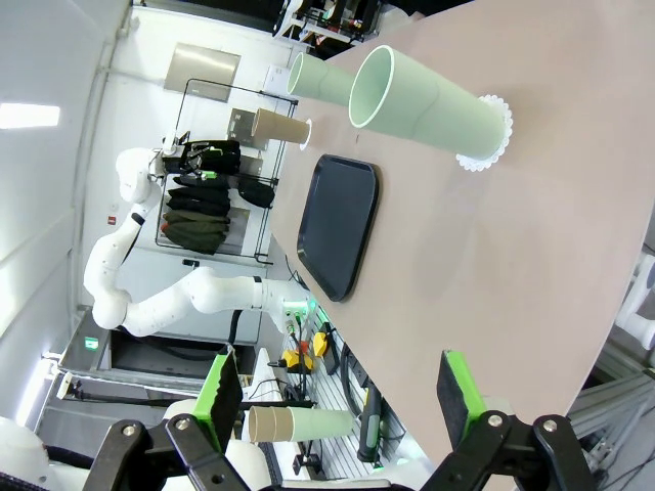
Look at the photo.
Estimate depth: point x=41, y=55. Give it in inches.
Roughly 75.8 inches.

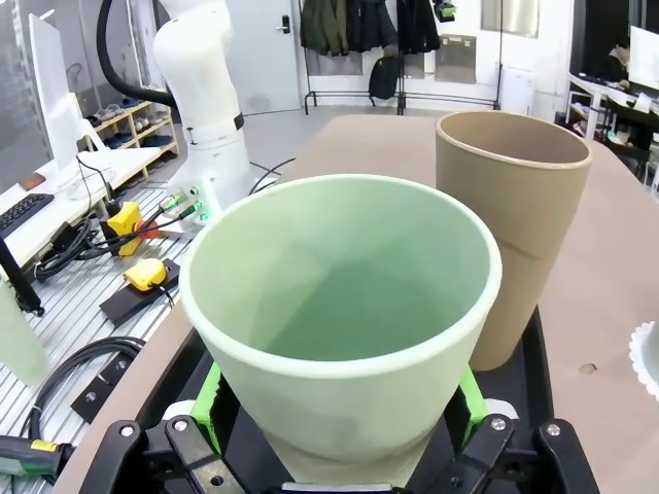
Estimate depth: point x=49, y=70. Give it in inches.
Roughly 24.5 inches.

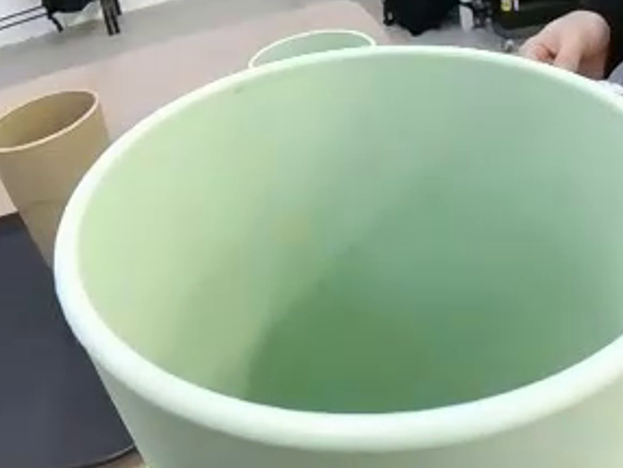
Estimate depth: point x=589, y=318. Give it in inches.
Roughly 4.7 inches.

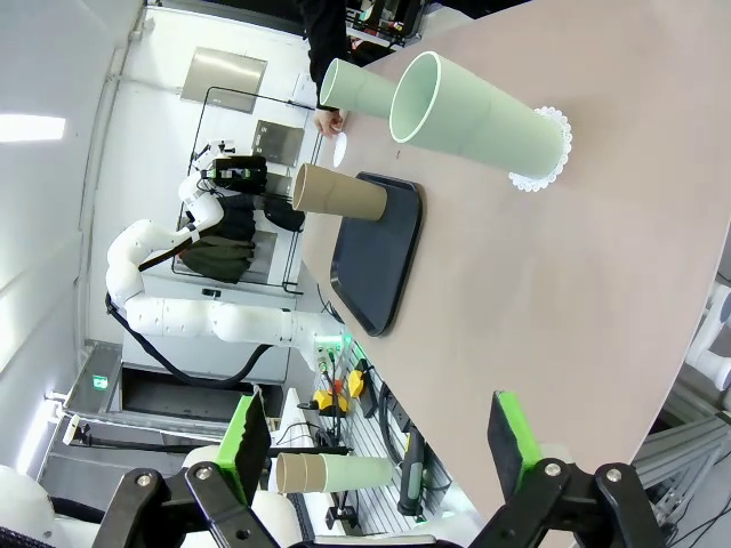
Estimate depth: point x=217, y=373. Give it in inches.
Roughly 185.3 inches.

